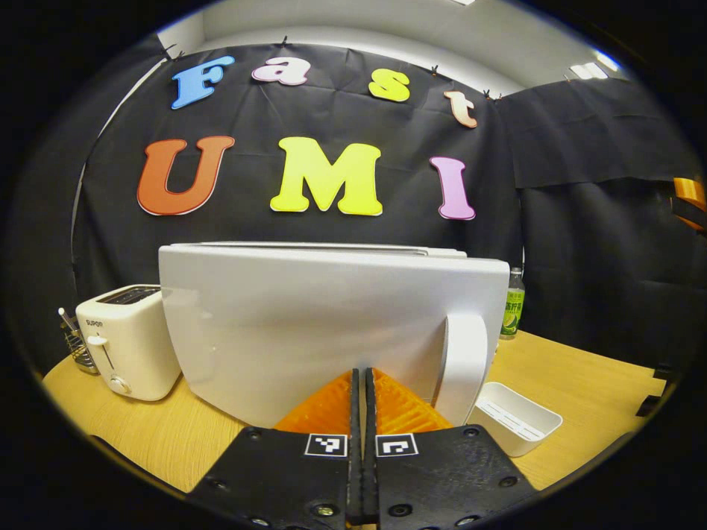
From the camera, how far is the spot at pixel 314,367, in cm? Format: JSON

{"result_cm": 15.2}

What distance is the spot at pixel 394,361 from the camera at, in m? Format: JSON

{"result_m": 0.139}

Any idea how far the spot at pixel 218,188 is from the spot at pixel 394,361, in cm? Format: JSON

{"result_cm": 70.2}

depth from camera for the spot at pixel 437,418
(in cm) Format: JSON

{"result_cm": 8.0}

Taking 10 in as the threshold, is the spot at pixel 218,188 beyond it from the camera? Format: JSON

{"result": true}

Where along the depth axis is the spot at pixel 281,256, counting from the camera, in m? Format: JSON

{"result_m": 0.147}

